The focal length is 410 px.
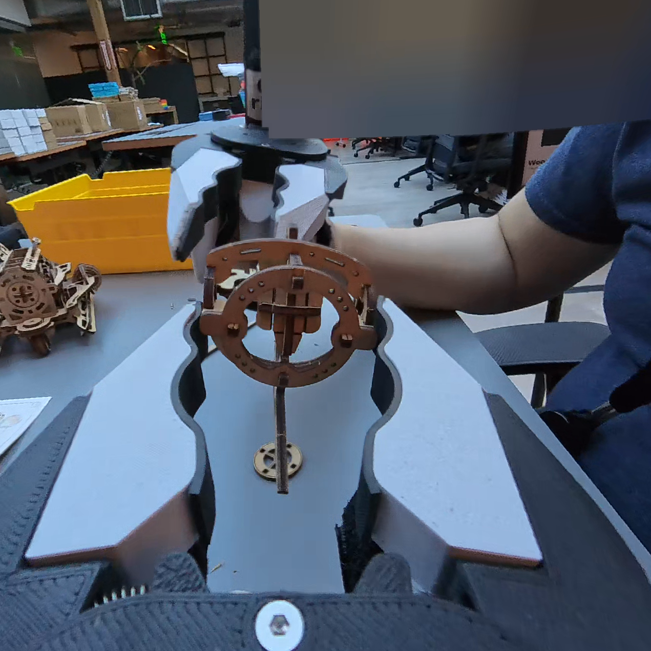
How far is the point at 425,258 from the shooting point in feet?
1.30

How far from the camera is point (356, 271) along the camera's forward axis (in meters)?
0.13

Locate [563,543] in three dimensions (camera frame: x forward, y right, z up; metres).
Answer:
(0.065, 0.035, -0.033)

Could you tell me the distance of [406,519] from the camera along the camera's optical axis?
0.07 meters

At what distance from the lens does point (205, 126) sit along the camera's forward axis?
229.7 cm

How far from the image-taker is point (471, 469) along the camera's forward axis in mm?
76

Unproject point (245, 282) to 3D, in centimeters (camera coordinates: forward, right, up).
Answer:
(12.0, -2.5, 1.3)

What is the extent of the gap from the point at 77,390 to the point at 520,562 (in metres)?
0.34

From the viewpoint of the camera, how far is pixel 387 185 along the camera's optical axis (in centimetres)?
463.4

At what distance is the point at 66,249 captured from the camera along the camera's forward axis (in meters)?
0.51

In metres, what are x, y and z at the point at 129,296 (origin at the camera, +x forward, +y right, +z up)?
(0.468, -0.234, 0.036)

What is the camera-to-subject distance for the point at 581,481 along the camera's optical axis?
235mm

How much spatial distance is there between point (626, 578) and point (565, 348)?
52.5 cm

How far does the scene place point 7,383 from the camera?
1.053 feet

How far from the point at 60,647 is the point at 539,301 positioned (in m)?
0.46
